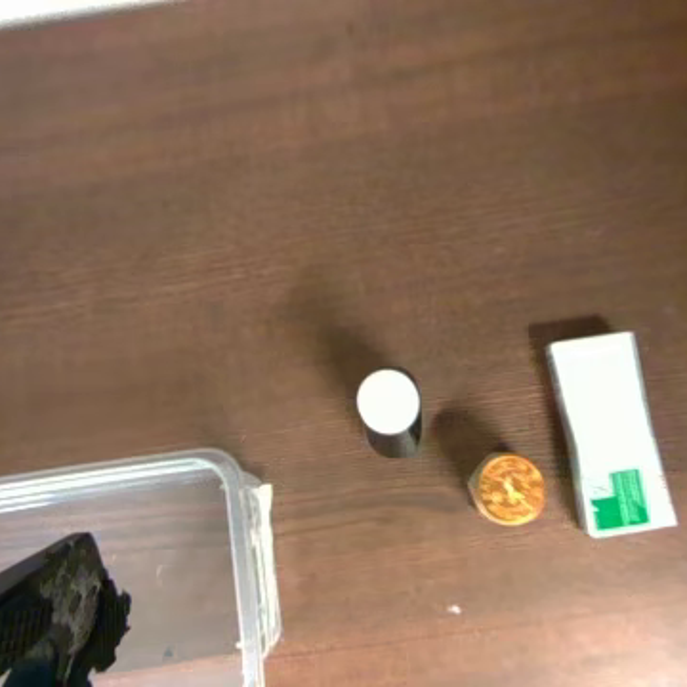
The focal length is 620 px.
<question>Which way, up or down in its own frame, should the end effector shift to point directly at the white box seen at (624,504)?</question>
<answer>down</answer>
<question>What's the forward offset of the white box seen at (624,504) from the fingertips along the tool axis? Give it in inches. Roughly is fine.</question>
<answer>approximately 9 in</answer>
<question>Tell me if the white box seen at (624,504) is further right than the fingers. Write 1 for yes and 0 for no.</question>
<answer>1</answer>
